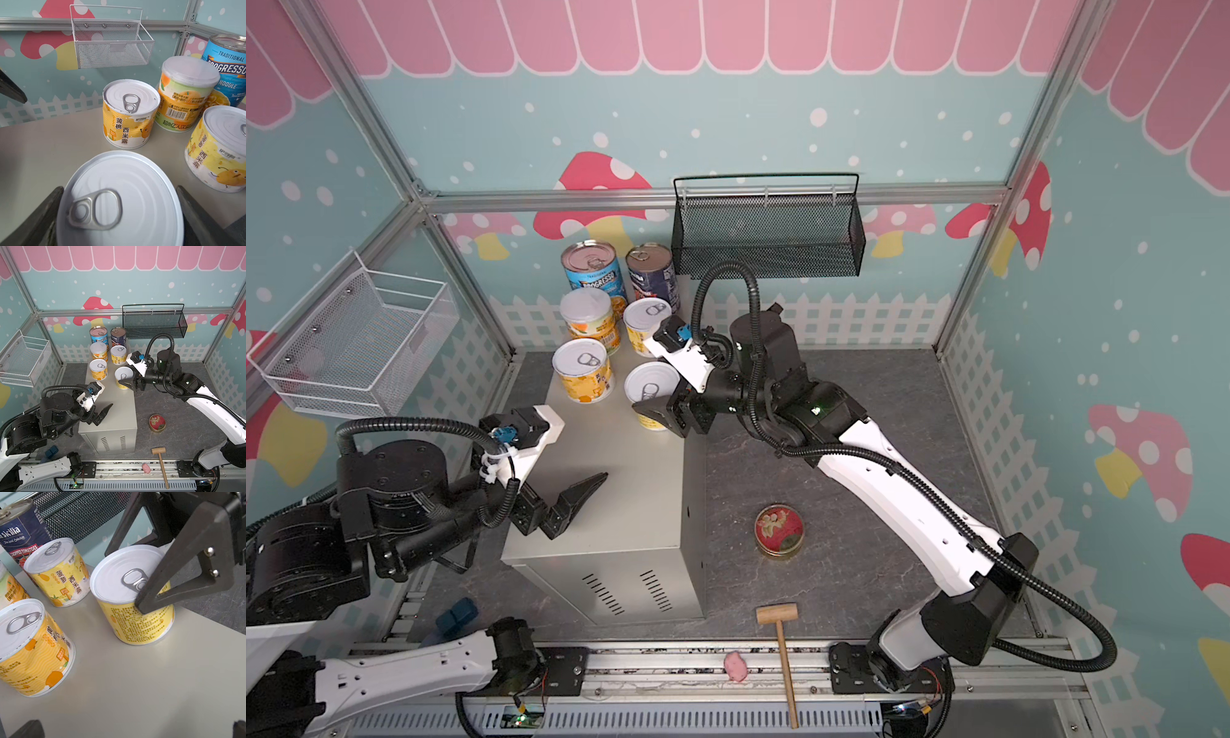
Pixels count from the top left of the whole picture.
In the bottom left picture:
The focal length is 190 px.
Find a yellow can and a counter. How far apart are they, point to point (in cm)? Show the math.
Yellow can: at (136, 624), depth ≈ 17.5 cm
Counter: at (183, 695), depth ≈ 15.8 cm
Difference across the image ≈ 6.8 cm
Depth difference = 17.5 − 15.8 = 1.7 cm
Distance = √(difference across the image² + depth difference²) = √(6.8² + 1.7²) = 7.0 cm
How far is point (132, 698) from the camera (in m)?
0.17
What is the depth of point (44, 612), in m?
0.18
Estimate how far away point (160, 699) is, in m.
0.16
